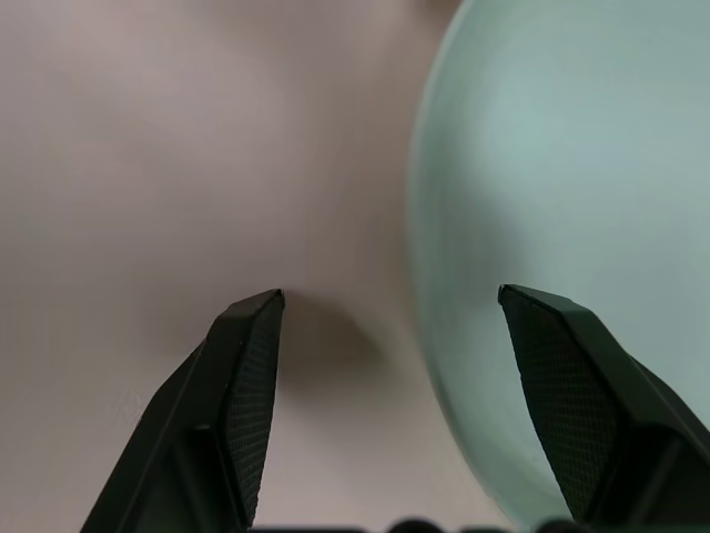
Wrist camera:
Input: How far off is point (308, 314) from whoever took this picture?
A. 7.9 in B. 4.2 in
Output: B.
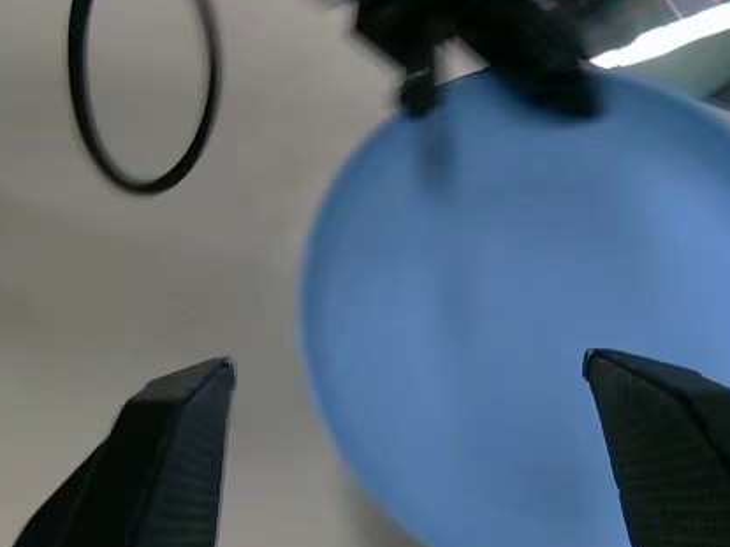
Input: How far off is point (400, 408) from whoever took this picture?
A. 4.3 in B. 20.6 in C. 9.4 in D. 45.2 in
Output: C.
